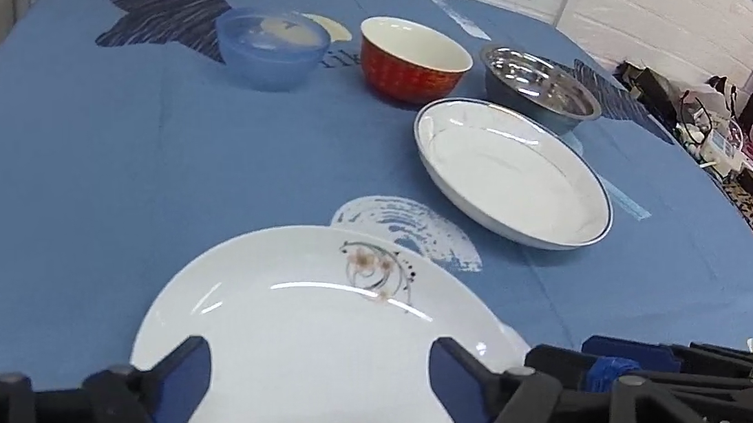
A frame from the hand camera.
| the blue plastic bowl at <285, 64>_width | 3 inches |
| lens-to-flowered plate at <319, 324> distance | 10 inches |
